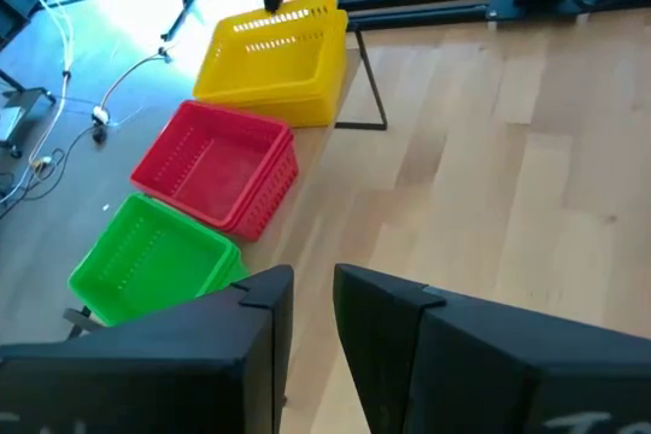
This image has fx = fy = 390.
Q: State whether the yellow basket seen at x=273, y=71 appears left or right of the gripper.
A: left
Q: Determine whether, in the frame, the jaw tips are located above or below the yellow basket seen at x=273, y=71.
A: below
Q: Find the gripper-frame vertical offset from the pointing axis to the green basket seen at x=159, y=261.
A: 12.6 cm down
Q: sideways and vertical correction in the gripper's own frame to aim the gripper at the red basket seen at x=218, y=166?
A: 7.7 cm left, then 4.2 cm down
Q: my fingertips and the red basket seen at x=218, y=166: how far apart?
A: 36.9 cm
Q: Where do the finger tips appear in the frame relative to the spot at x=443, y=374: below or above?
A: above
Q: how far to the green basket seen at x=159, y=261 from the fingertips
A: 33.3 cm
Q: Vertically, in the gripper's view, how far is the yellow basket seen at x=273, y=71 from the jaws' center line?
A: 6.4 cm up
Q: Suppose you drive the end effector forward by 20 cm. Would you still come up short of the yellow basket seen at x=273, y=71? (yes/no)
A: yes
